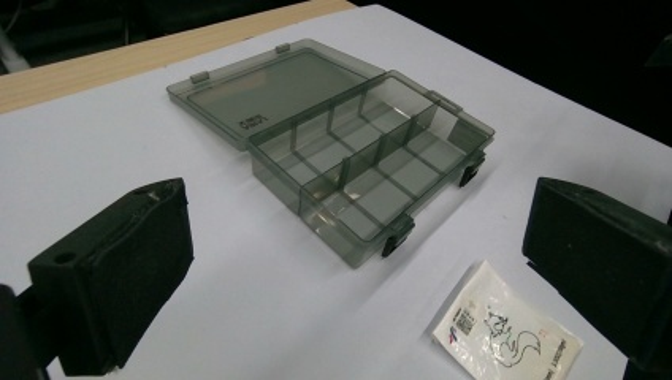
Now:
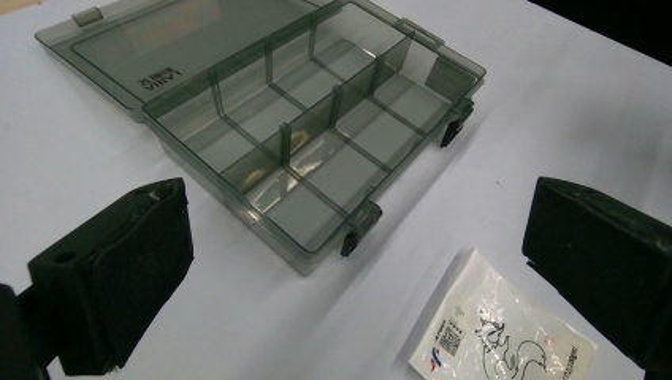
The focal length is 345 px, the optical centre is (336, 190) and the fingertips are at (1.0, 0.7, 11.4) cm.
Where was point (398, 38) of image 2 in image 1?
[427, 105]
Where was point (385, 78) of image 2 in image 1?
[417, 133]
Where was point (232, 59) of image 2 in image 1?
[309, 111]
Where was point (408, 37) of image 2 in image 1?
[435, 104]
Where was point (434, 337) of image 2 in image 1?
[452, 319]
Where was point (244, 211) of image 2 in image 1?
[316, 215]
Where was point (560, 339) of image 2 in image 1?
[552, 333]
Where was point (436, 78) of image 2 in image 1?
[456, 135]
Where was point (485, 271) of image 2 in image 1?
[493, 277]
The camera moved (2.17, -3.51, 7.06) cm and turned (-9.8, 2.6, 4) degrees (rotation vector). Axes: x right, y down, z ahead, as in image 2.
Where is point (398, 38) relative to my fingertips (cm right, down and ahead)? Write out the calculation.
In image 1: (427, 105)
Lens distortion: small
Corrected for the turn = (427, 105) rotated by (9.8, -2.6, -4) degrees = (407, 34)
Shift in x = 407 - 398 = 9 px, too small to triangulate
Depth ≈ 27.9 cm
Right of the camera = (x - centre x) * depth / focal length = (398 - 336) * 27.9 / 345 = 5.0 cm
Down from the camera = (y - centre y) * depth / focal length = (38 - 190) * 27.9 / 345 = -12.3 cm
Offset = (right, down, depth) - fingertips = (5.0, -12.3, 27.9) - (1.0, 0.7, 11.4) = (4.0, -13.0, 16.5) cm
If I closed now, would that point be between the fingertips? no
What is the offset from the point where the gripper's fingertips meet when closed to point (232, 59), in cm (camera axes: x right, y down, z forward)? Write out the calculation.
In image 1: (309, 111)
Lens distortion: small
Corrected for the turn = (309, 111) rotated by (9.8, -2.6, -4) degrees = (283, 48)
Shift in x = 283 - 232 = 51 px
Pixels from centre = 283 - 336 = -53 px
Depth = (focal length * move right - pixels from centre * move ahead) / shift = (345 * 2.17 - (-53) * 7.06) / 51 = (748.65 - (-374.18)) / 51 = 1122.83 / 51 = 22.0 cm
Right of the camera = (x - centre x) * depth / focal length = (232 - 336) * 22.0 / 345 = -6.6 cm
Down from the camera = (y - centre y) * depth / focal length = (59 - 190) * 22.0 / 345 = -8.4 cm
Offset = (right, down, depth) - fingertips = (-6.6, -8.4, 22.0) - (1.0, 0.7, 11.4) = (-7.6, -9.1, 10.6) cm
If I closed now, would that point be between the fingertips? no
